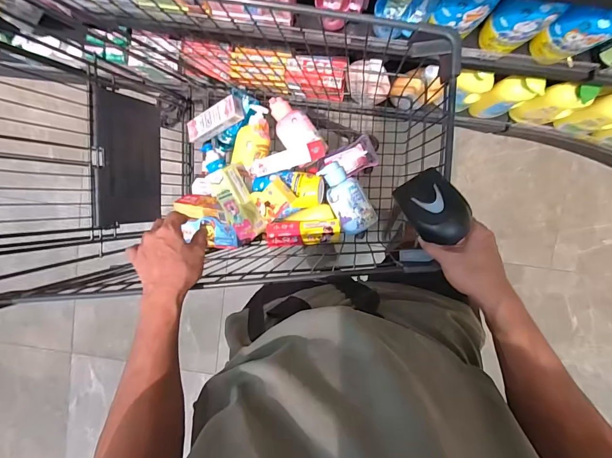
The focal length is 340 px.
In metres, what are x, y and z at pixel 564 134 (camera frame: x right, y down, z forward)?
(0.801, -0.293, 1.058)

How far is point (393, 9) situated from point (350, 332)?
2.121ft

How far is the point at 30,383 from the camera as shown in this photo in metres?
1.36

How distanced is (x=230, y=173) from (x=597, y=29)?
705 millimetres

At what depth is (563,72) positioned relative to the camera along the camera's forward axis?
2.515 ft

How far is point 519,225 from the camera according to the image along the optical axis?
4.078ft

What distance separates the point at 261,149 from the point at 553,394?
0.66m

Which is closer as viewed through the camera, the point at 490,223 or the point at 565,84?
the point at 565,84

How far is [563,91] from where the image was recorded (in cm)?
84.8

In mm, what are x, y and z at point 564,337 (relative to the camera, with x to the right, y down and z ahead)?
(964, 406, 1267)

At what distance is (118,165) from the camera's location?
66.1 centimetres

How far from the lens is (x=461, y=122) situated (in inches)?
43.73

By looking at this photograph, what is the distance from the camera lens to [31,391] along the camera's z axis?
1348mm

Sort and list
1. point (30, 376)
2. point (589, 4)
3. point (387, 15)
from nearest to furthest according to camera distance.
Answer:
point (589, 4) → point (387, 15) → point (30, 376)

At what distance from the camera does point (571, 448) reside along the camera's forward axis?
0.31m

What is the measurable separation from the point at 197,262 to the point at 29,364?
58.05 inches

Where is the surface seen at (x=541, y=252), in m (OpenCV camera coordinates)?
(0.863, 0.087, 1.245)

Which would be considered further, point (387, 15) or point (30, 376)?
point (30, 376)

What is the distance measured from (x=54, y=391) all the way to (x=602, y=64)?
6.897 feet

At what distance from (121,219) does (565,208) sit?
4.585 ft

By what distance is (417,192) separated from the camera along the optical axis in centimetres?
43.6

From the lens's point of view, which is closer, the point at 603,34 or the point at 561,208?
the point at 603,34

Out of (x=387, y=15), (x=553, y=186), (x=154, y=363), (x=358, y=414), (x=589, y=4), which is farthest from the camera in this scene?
(x=553, y=186)
